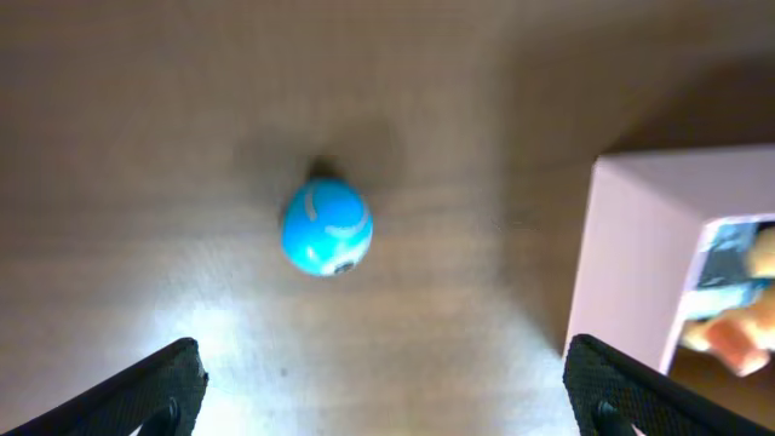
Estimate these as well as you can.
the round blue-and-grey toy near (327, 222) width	5.8cm
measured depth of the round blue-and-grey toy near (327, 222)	22.8cm
